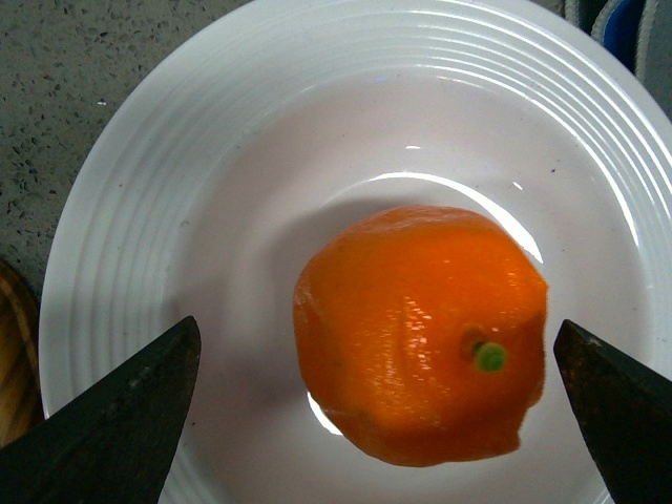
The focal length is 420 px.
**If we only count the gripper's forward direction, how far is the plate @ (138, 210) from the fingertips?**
2.8 cm

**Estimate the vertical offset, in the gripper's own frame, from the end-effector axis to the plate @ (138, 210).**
up 2.0 cm

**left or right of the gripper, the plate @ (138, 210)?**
left

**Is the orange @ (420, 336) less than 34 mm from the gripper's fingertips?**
yes

